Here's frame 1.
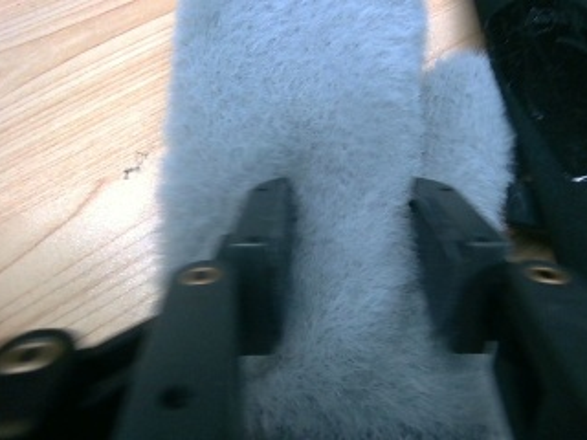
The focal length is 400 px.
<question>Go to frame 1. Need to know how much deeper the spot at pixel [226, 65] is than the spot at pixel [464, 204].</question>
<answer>3.8 centimeters.</answer>
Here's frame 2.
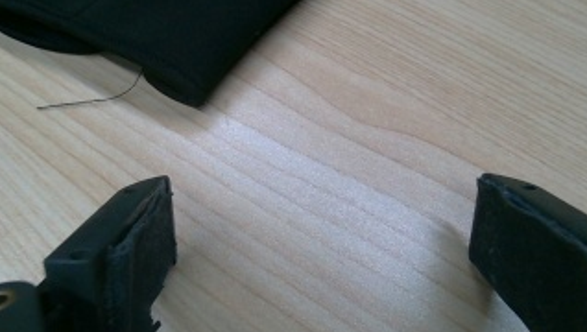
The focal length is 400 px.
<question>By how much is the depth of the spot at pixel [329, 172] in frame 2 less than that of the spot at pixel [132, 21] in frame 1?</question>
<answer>4.2 centimeters.</answer>
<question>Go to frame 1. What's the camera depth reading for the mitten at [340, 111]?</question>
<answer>11.6 centimeters.</answer>
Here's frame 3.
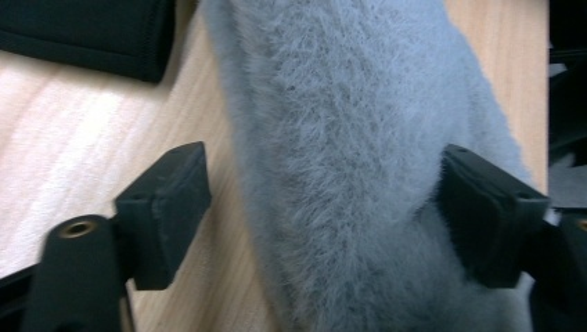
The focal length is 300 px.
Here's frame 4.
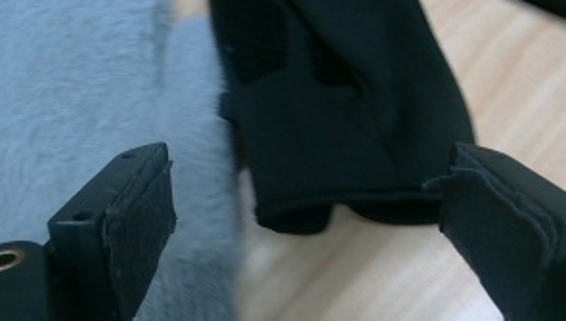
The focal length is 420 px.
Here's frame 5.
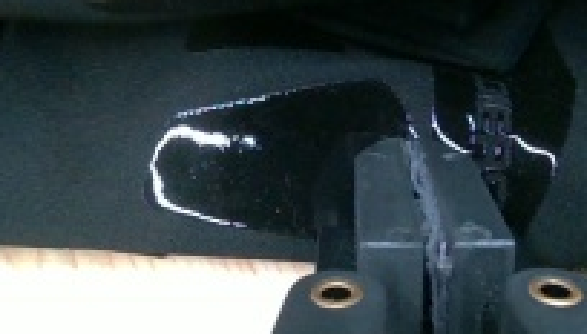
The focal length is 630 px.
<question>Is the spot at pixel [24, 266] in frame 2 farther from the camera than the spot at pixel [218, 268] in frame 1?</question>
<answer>Yes.</answer>
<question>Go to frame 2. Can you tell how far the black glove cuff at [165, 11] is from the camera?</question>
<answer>12.9 centimeters.</answer>
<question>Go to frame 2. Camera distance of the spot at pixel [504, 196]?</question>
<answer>7.9 centimeters.</answer>
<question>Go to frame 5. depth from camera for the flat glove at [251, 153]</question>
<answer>11.3 centimeters.</answer>
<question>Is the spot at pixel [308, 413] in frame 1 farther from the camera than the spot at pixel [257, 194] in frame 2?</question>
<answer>No.</answer>
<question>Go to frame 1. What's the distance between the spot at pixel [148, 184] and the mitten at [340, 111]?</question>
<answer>6.7 centimeters.</answer>
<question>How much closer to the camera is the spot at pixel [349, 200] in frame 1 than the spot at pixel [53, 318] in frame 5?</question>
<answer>2.3 centimeters.</answer>
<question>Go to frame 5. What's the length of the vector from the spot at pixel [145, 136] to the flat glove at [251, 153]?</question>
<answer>2.0 centimeters.</answer>
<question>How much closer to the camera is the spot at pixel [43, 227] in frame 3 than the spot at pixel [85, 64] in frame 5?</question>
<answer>2.9 centimeters.</answer>
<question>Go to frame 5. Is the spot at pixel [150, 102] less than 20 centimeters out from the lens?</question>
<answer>Yes.</answer>
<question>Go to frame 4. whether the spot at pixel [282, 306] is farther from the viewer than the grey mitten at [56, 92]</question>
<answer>No.</answer>
